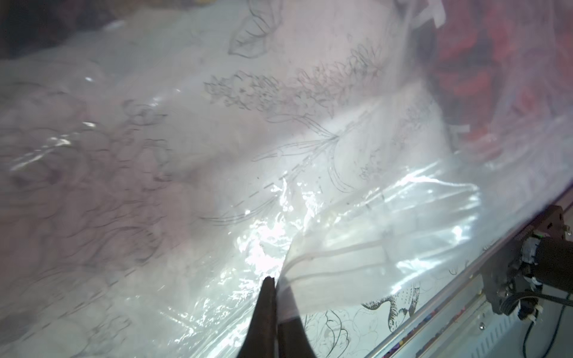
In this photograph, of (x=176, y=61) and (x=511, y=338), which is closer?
(x=176, y=61)

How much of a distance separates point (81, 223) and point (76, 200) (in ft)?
0.04

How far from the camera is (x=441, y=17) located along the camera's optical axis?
22.3 centimetres

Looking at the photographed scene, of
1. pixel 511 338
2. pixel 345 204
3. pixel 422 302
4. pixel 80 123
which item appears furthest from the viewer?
pixel 511 338

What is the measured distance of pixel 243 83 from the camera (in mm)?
153

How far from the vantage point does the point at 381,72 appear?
19.7 centimetres

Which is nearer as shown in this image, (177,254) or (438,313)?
(177,254)

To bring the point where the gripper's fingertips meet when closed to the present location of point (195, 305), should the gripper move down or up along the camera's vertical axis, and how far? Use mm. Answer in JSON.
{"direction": "down", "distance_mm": 40}

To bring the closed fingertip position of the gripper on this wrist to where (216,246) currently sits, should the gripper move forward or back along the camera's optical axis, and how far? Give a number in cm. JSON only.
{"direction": "forward", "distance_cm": 5.6}

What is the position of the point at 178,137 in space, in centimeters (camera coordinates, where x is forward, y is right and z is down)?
(14.0, -7.0, -2.5)

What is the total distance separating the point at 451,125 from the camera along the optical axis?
0.777ft

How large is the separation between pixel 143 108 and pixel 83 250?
0.301ft

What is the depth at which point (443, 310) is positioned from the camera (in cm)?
24.6

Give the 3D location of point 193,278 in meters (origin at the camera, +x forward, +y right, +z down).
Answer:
(0.147, -0.062, 0.071)

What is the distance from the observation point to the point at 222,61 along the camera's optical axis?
0.484 ft

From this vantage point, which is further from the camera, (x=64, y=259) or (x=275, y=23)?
(x=275, y=23)

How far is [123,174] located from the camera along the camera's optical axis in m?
0.13

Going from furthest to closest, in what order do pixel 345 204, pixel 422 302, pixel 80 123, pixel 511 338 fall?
pixel 511 338 → pixel 422 302 → pixel 345 204 → pixel 80 123

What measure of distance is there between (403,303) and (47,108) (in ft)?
1.11

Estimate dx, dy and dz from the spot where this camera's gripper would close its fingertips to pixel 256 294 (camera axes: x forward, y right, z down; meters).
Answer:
(0.068, -0.018, 0.040)

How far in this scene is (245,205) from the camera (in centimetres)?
15.8

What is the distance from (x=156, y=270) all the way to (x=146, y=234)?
0.03 metres

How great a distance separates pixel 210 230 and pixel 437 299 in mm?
278

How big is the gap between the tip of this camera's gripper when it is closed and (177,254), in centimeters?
8.6

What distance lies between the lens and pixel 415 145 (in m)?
0.22

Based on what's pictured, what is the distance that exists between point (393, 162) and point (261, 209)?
0.479 feet

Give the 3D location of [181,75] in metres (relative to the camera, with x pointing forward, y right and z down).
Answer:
(0.139, -0.067, -0.064)
